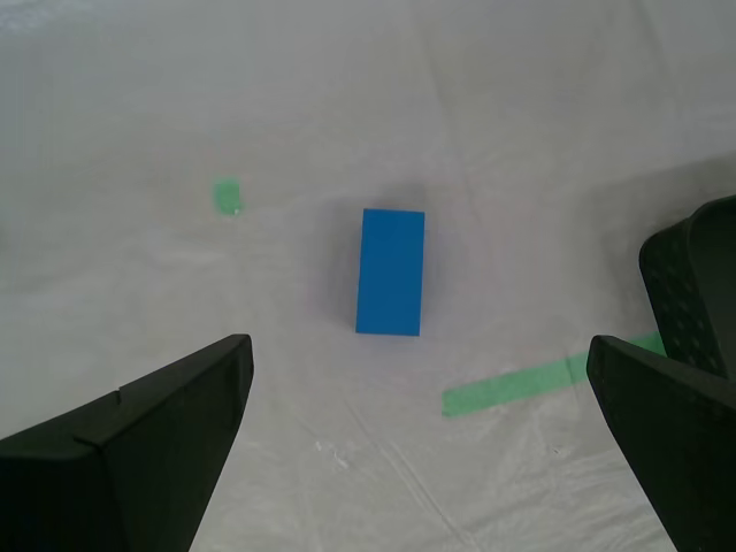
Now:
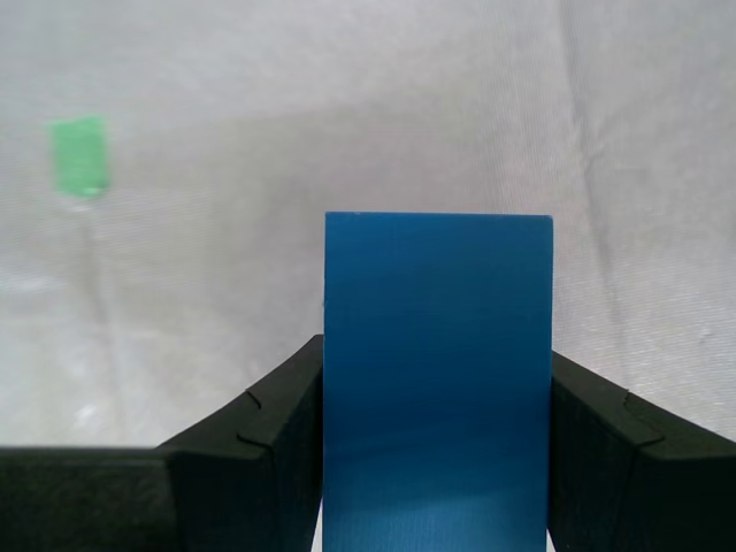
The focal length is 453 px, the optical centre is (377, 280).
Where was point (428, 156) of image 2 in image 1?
[395, 184]
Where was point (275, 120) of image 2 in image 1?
[322, 172]
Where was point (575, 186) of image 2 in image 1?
[464, 192]
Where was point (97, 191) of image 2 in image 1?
[237, 211]
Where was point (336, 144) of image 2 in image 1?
[351, 181]
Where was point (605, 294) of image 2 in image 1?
[483, 240]
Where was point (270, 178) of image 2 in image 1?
[321, 199]
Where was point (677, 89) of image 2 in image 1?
[506, 146]
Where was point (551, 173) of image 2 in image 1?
[452, 187]
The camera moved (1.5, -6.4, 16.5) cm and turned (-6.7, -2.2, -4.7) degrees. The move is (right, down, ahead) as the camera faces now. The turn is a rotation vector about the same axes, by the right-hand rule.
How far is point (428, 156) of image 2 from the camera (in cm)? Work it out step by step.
Same point in image 1: (395, 184)
Lens distortion: small
With the camera's turn undone = (395, 184) rotated by (6.7, 2.2, 4.7) degrees = (424, 129)
Disparity in y = 129 − 156 = -27 px
Pixels from centre = 129 − 280 = -151 px
Depth = (focal length × move down − pixels from centre × move ahead) / disparity = (453 × (-6.4) − (-151) × 16.5) / (-27) = (-2899.2 − (-2491.5)) / (-27) = -407.7 / (-27) = 15.1 cm
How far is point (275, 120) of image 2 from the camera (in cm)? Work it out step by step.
Same point in image 1: (322, 172)
Lens distortion: small
With the camera's turn undone = (322, 172) rotated by (6.7, 2.2, 4.7) degrees = (349, 111)
Disparity in x = 349 − 275 = 74 px
Pixels from centre = 349 − 377 = -28 px
Depth = (focal length × move right − pixels from centre × move ahead) / disparity = (453 × 1.5 − (-28) × 16.5) / 74 = (679.5 − (-462)) / 74 = 1141.5 / 74 = 15.4 cm
